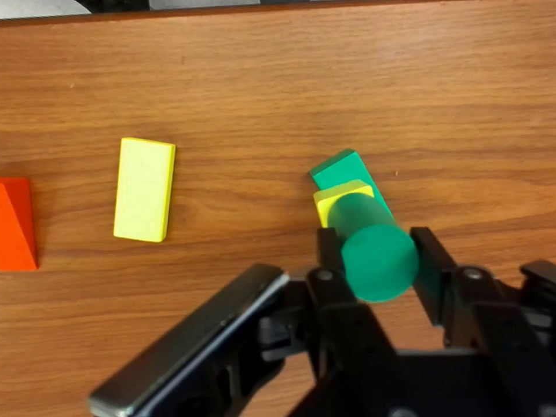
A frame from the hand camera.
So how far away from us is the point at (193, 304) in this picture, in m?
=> Looks like 0.286 metres.
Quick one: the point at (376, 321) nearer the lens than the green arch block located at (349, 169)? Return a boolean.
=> True
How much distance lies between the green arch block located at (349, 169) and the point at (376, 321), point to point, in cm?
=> I get 14.6 centimetres.
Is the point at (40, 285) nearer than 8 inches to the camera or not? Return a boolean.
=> False
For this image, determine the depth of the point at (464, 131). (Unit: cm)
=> Depth: 25.7 centimetres.
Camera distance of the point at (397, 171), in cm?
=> Around 26.4 centimetres.
